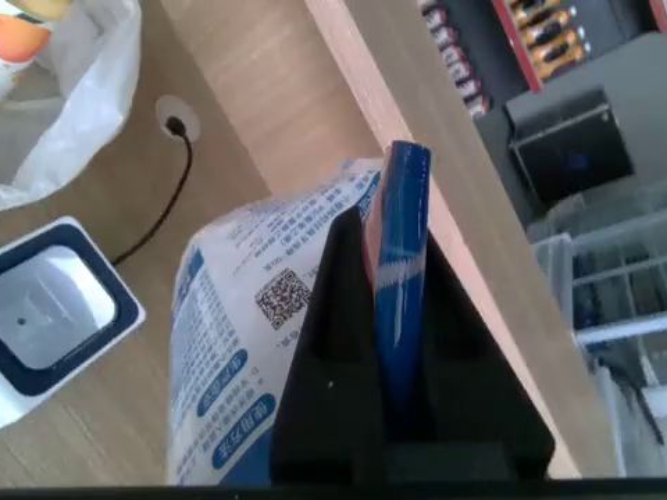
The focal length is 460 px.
Estimate how far from the lens the scanner seen at (25, 318) is. Give it in millimetres.
286 millimetres
Camera distance of the packet seen at (254, 361) (millimetres)?
105 millimetres
dist the scanner seen at (25, 318) to point (117, 218) (millimetres)?
147 millimetres
